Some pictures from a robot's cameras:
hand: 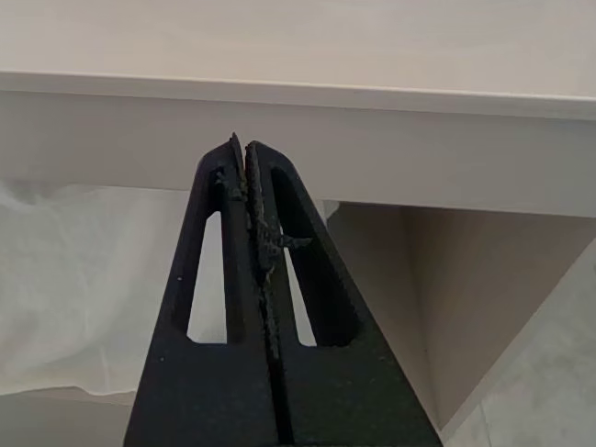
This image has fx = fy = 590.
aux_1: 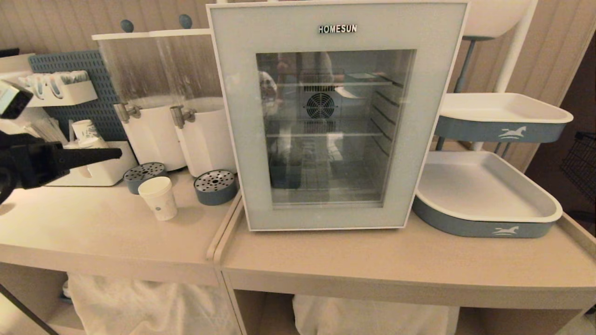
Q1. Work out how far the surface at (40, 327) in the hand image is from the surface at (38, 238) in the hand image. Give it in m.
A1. roughly 0.133m

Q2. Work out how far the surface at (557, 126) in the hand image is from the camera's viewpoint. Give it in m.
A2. Roughly 0.371m.

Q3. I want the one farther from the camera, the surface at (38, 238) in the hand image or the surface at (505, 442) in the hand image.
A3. The more distant is the surface at (505, 442) in the hand image.

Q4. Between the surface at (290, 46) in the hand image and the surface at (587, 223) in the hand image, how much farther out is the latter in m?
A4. My estimate is 0.119m.

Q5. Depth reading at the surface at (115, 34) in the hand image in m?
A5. Maybe 0.347m.

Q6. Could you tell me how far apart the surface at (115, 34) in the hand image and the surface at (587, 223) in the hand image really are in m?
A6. Estimated: 0.359m.

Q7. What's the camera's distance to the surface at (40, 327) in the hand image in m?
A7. Looks like 0.666m.

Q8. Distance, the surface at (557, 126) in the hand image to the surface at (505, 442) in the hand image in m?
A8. I'd say 0.940m.

